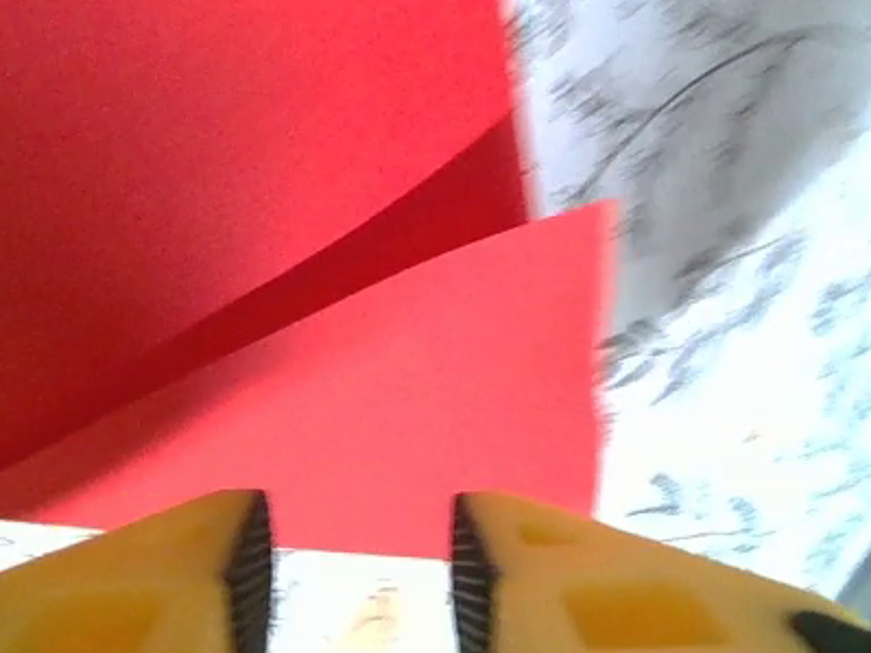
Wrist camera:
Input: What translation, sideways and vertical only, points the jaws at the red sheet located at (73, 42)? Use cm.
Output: 3.2 cm to the left and 4.8 cm up
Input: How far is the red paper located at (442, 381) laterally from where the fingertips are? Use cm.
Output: 1.4 cm to the right
